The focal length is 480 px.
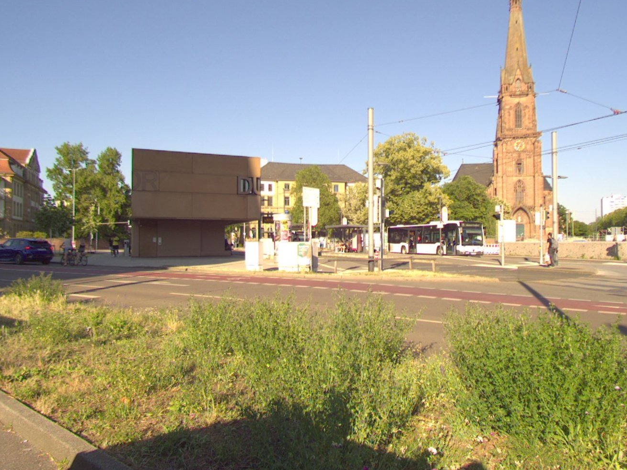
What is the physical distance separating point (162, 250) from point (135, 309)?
28.0 meters

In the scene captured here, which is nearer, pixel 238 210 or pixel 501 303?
pixel 501 303

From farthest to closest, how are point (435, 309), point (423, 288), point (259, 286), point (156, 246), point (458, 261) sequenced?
point (156, 246)
point (458, 261)
point (259, 286)
point (423, 288)
point (435, 309)

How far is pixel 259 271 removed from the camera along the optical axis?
22.3 metres

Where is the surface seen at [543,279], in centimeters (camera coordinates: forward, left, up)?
(1845, -905, -171)

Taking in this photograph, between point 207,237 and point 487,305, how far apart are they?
3138 cm

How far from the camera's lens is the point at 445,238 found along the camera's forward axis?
127ft

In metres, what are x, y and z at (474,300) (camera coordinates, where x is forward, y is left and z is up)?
(11.72, -4.00, -1.57)

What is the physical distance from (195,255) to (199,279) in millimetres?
20709

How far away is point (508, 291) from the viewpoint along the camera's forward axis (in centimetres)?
1369

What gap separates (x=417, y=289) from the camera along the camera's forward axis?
14.0 meters

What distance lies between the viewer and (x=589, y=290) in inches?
567

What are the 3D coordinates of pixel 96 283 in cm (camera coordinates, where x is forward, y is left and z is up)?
(1759, 777, -170)

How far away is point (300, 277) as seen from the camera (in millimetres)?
18226

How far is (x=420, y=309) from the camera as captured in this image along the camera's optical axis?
1032cm

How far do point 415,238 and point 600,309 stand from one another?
109 ft

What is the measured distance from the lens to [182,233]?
38.3 m

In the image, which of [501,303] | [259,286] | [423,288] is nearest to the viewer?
[501,303]

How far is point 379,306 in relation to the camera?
1074cm

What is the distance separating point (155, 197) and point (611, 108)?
2843 centimetres

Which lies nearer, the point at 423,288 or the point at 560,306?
the point at 560,306

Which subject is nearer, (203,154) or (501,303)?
(501,303)

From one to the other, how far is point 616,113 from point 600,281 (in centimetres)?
604
